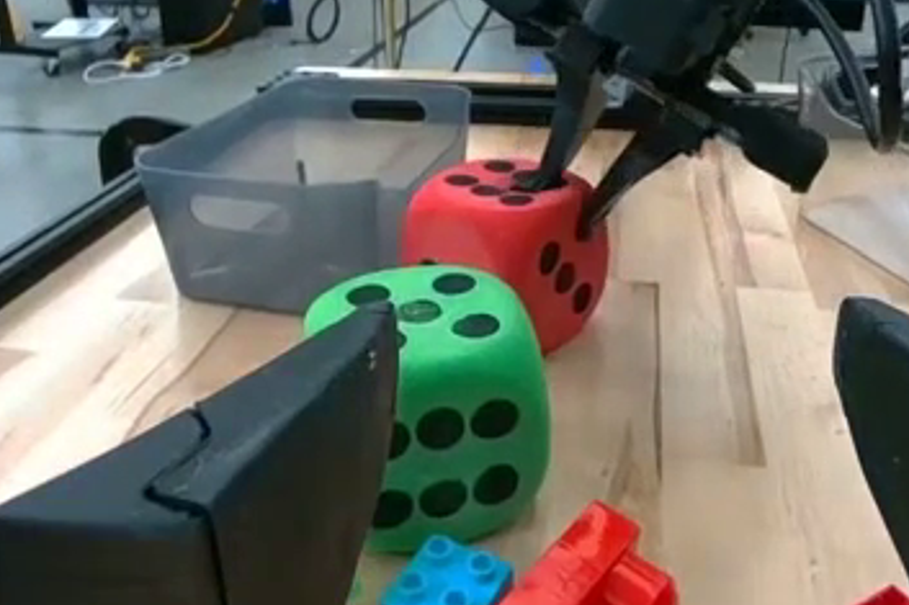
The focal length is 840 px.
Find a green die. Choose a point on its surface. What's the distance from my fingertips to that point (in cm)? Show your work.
Where the fingertips would meet: at (625, 334), depth ≈ 11.0 cm
Green die: at (475, 410), depth ≈ 28.4 cm
Forward = object depth − fingertip depth = 28.4 − 11.0 = 17.4 cm
Right of the fingertips ≈ -3.5 cm
Down from the fingertips ≈ 5.6 cm
Total distance = √(forward² + right² + down²) = √(17.4² + (-3.5)² + 5.6²) = 18.6 cm
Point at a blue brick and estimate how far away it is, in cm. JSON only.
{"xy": [451, 583], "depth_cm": 26.4}
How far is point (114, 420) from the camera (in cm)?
36.9
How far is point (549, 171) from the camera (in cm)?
40.8
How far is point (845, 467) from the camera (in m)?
0.345
